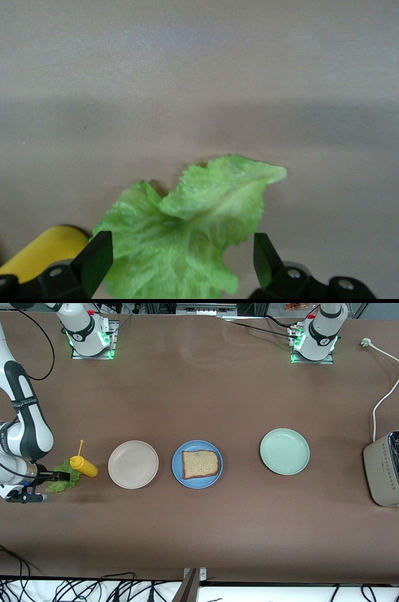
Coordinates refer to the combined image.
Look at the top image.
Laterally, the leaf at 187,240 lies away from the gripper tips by 1 millimeter to the right.
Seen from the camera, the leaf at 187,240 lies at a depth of 173 millimeters.
